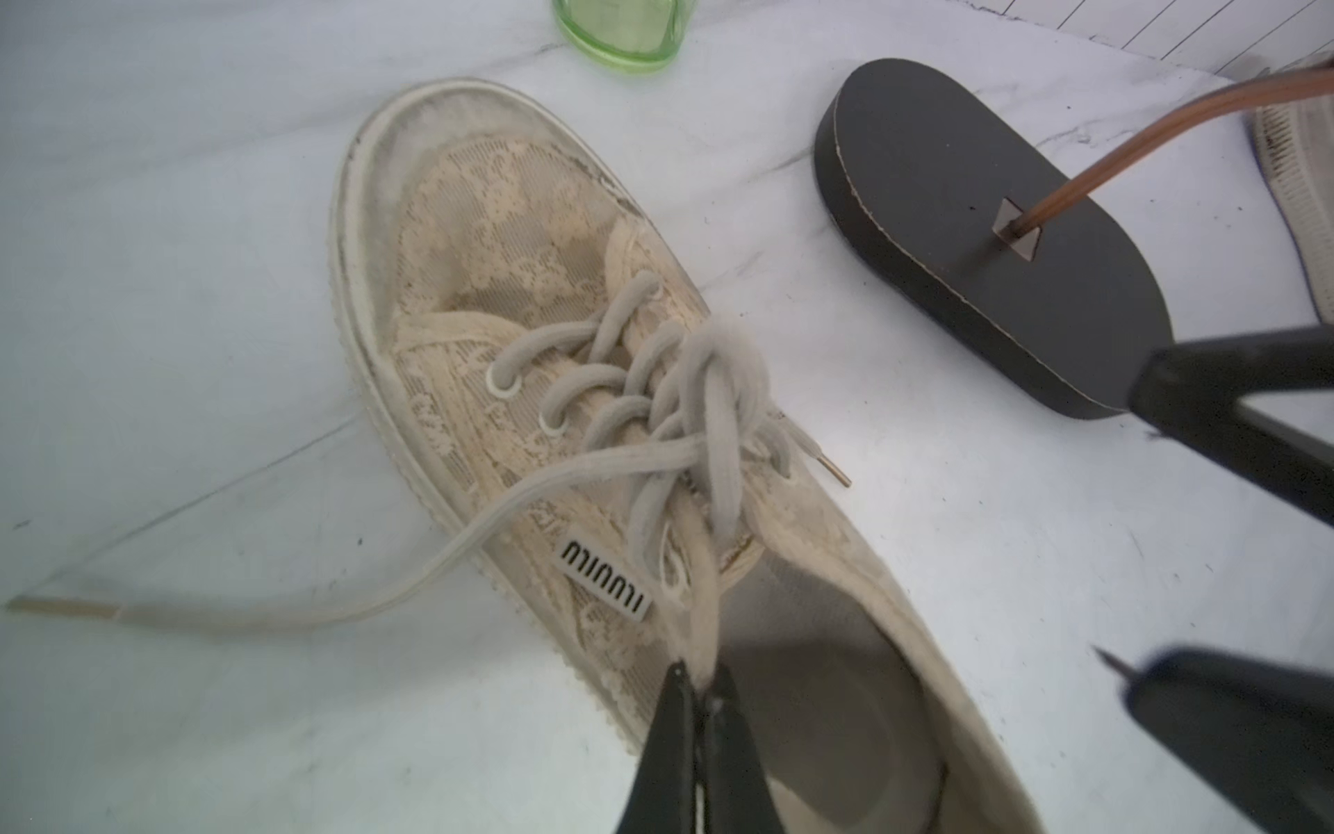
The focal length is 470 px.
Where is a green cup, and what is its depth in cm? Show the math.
Position in the image: (632, 33)
Endpoints: (567, 36), (683, 36)
Size in the image = 683 - 567 = 116 px
Physical size ≈ 4.8 cm
Depth = focal length * physical size / size in the image = 470 * 4.8 / 116 = 19.4 cm
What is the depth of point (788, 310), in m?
0.195
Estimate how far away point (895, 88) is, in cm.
22.3
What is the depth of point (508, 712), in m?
0.133
